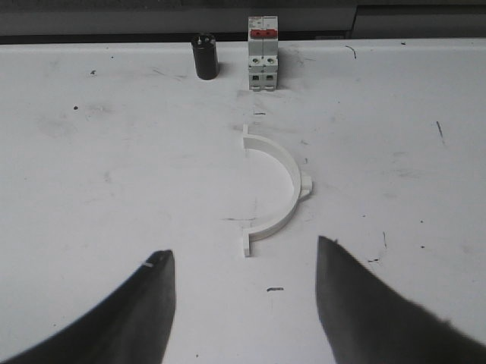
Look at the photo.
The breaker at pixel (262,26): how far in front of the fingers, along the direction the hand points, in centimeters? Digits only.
37.6

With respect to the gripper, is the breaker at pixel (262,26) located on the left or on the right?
right

